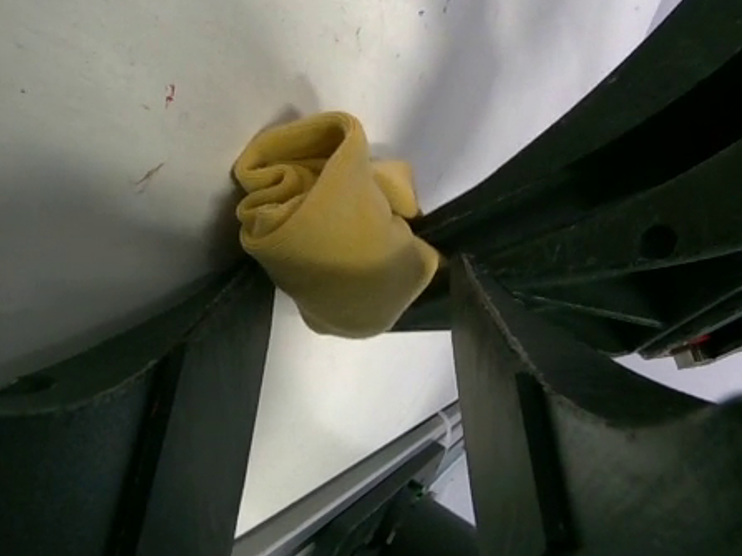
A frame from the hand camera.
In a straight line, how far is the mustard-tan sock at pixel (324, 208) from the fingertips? About 0.032 metres.
